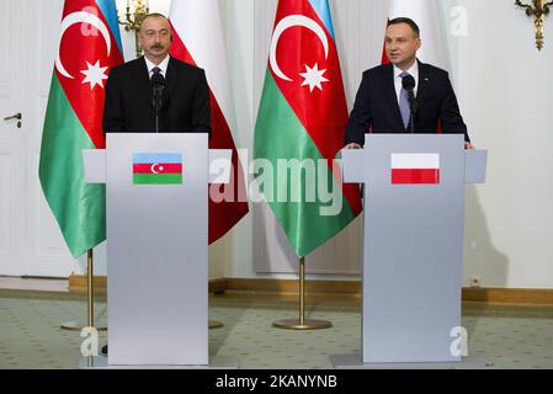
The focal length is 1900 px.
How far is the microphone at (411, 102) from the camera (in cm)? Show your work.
Opposite edges: (407, 73), (412, 131)
Real size across the view ≈ 26.6 cm
Size in pixels = √((412 − 407)² + (131 − 73)²) = 58 px
Distance from the camera = focal length × real size ÷ size in pixels = 1900 × 26.6 ÷ 58 = 871.4 cm
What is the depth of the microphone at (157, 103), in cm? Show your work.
Opposite edges: (157, 67), (157, 132)
Real size across the view ≈ 30.3 cm
Size in pixels = 132 − 67 = 65 px
Distance from the camera = focal length × real size ÷ size in pixels = 1900 × 30.3 ÷ 65 = 885.7 cm
